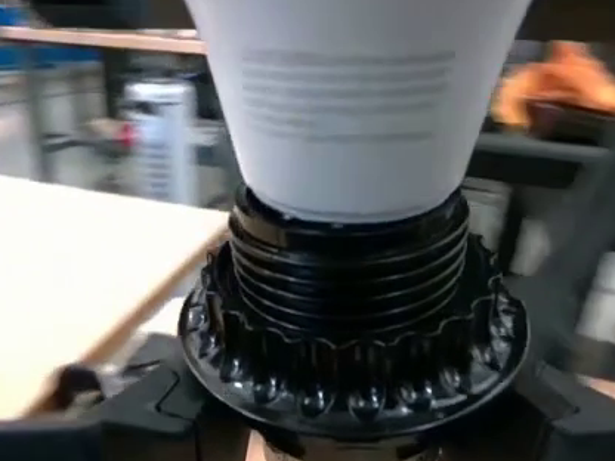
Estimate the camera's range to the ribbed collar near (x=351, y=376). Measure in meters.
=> Roughly 0.064 m from the viewpoint.
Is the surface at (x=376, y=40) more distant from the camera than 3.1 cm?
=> yes
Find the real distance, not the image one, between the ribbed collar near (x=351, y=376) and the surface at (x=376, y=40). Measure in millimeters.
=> Approximately 42 mm.
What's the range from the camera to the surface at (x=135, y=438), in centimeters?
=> Roughly 3.8 cm from the viewpoint.
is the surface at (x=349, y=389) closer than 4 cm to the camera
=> no
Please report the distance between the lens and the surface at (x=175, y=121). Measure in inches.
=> That's 55.6 in.
